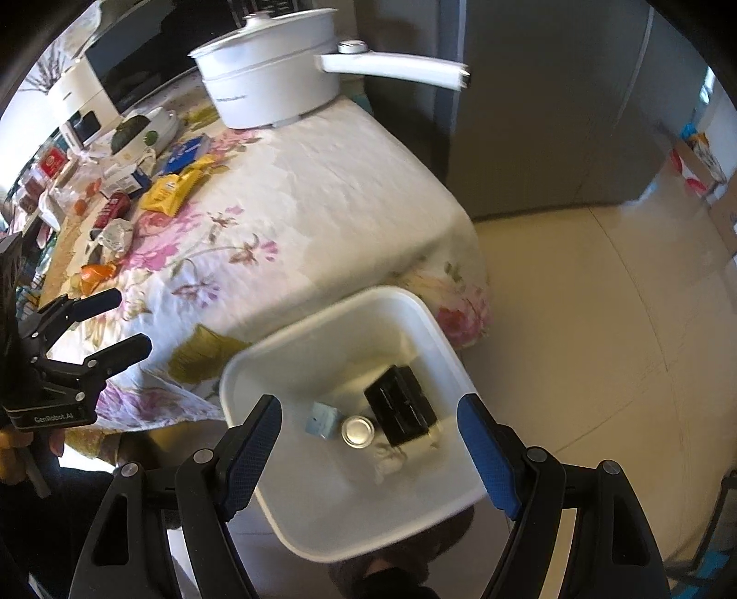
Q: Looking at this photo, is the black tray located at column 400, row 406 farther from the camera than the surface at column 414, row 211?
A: Yes
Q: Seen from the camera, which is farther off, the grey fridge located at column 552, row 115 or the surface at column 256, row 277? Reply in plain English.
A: Depth comparison of the grey fridge located at column 552, row 115 and the surface at column 256, row 277: the farther is the grey fridge located at column 552, row 115.
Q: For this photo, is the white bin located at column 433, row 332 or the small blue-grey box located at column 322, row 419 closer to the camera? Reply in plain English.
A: Of the white bin located at column 433, row 332 and the small blue-grey box located at column 322, row 419, the shallower in depth is the white bin.
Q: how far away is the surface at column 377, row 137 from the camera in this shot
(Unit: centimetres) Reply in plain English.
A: Looking through the camera, the surface at column 377, row 137 is about 30.4 centimetres away.
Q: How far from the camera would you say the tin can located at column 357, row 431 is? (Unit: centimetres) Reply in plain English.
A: The depth of the tin can located at column 357, row 431 is 39.5 centimetres.
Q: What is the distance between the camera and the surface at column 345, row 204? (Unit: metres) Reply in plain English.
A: Looking through the camera, the surface at column 345, row 204 is about 0.259 metres away.
